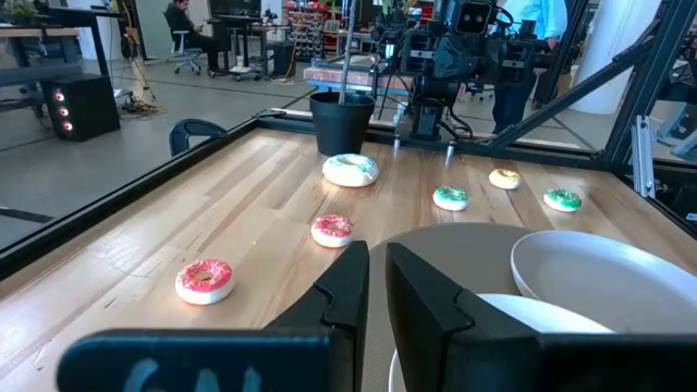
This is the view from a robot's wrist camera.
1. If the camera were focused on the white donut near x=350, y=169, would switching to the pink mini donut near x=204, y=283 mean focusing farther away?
No.
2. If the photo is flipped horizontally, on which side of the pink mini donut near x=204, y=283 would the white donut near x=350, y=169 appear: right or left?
Left.
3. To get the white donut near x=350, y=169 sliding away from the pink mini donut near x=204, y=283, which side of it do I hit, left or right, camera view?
Left.
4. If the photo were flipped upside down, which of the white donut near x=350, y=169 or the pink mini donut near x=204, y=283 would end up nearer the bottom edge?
The white donut.
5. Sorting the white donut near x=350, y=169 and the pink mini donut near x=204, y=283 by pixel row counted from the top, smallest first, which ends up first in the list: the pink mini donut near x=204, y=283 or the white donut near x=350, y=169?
The white donut.
